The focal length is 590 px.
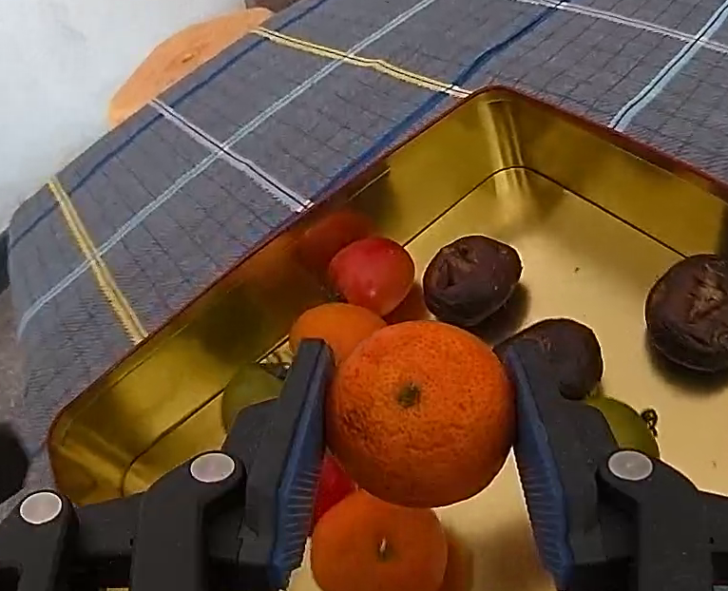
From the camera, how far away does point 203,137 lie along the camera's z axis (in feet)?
1.25

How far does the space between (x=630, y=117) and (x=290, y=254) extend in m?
0.17

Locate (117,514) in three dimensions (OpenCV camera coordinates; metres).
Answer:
(-0.038, 0.034, 0.080)

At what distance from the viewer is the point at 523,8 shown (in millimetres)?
344

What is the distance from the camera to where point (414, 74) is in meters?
0.34

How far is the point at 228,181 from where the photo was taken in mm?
337

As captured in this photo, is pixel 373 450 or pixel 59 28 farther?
pixel 59 28

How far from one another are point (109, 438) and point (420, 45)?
29.6cm

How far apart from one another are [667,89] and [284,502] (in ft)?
0.90

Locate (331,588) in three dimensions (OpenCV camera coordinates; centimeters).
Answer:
(-1.1, 8.4, 15.3)

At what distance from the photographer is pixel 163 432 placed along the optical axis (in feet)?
0.77

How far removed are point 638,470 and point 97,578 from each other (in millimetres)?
79

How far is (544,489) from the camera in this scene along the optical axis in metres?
0.08

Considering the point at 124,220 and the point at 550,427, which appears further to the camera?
the point at 124,220

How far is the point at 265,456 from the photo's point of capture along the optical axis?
88 millimetres

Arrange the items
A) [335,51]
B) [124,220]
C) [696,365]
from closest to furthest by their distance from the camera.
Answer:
[696,365], [124,220], [335,51]

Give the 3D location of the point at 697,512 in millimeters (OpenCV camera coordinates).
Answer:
(43, 31, 65)

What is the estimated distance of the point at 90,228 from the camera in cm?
36.6

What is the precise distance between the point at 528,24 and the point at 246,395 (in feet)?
0.93

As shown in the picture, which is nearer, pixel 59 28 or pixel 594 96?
pixel 594 96

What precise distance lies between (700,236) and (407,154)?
11.6 cm

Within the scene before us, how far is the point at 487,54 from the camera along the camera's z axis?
32.3cm

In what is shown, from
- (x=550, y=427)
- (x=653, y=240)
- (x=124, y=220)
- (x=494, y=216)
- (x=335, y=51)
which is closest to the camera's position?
(x=550, y=427)
